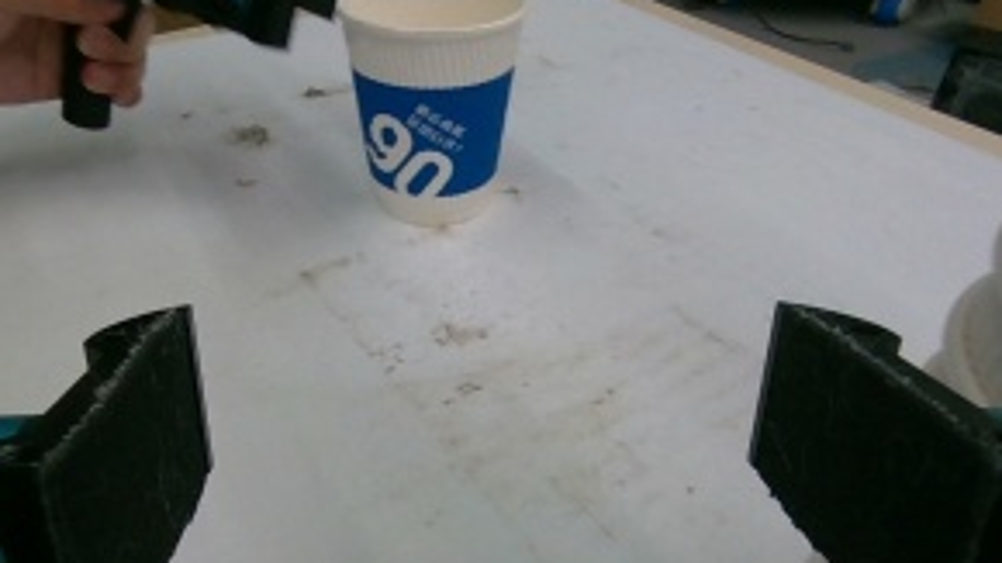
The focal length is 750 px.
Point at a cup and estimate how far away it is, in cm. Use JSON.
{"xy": [464, 32], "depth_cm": 28.7}
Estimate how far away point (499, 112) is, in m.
0.325
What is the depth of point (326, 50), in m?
0.525
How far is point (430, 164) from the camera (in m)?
0.329
